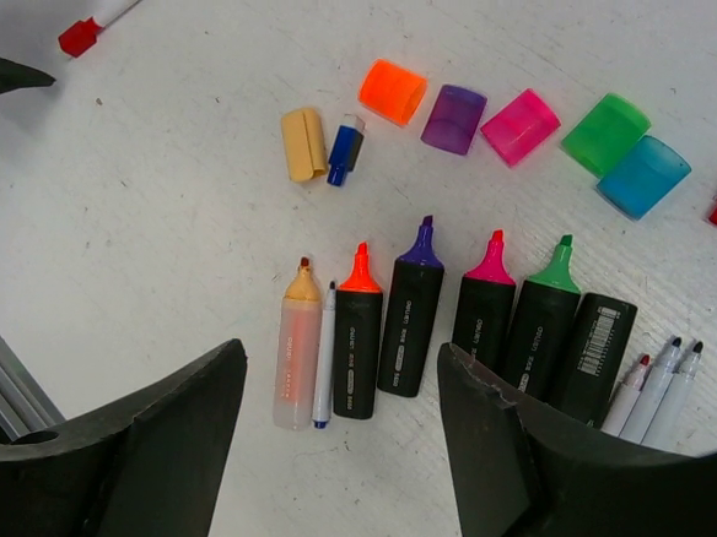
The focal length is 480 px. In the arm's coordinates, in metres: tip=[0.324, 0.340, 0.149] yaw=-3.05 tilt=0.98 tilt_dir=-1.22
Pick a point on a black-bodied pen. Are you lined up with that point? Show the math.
Black-bodied pen: at (593, 356)
Spot straight below the gripper: (425, 341)
Error right in the image ≈ 0.082 m
Error up in the image ≈ -0.005 m
Image right, in the arm's axes = (cos(yaw), sin(yaw)) = (cos(-3.05), sin(-3.05)) = (-0.996, -0.091)
Image up, in the arm's axes = (-sin(yaw), cos(yaw)) = (0.091, -0.996)
Move = error right × image right + error up × image up = 0.082 × (-0.996, -0.091) + (-0.005) × (0.091, -0.996) = (-0.082, -0.002) m
New position = tip + move = (0.324, 0.340) + (-0.082, -0.002) = (0.242, 0.338) m
Length of the move = √((-0.082)² + (-0.002)²) = 0.082 m
Lined up (within 0.02 m)? 0.082 ≥ 0.02, so no
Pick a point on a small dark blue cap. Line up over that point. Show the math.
Small dark blue cap: at (345, 147)
Spot straight below the gripper: (425, 341)
Error right in the image ≈ -0.045 m
Error up in the image ≈ 0.109 m
Image right, in the arm's axes = (cos(yaw), sin(yaw)) = (cos(-3.05), sin(-3.05)) = (-0.996, -0.091)
Image up, in the arm's axes = (-sin(yaw), cos(yaw)) = (0.091, -0.996)
Move = error right × image right + error up × image up = -0.045 × (-0.996, -0.091) + 0.109 × (0.091, -0.996) = (0.055, -0.104) m
New position = tip + move = (0.324, 0.340) + (0.055, -0.104) = (0.379, 0.236) m
Length of the move = √(0.055² + (-0.104)²) = 0.118 m
Lined up to begin with (within 0.02 m)? 0.118 ≥ 0.02, so no
